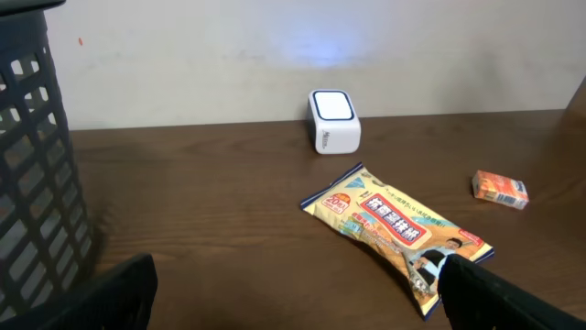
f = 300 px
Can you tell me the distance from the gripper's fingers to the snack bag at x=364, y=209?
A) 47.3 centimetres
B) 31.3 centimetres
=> B)
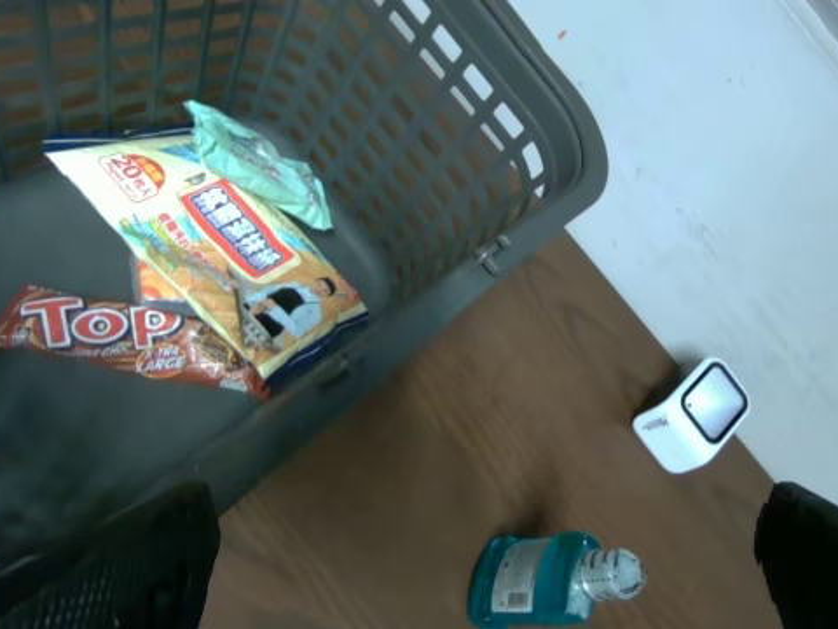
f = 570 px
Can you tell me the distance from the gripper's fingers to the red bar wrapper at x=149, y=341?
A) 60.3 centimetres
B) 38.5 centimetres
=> B)
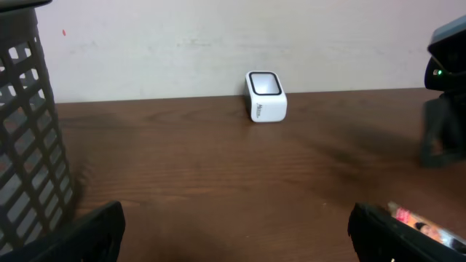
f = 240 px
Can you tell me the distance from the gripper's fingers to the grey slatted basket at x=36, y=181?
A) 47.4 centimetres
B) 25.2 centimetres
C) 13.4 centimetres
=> B)
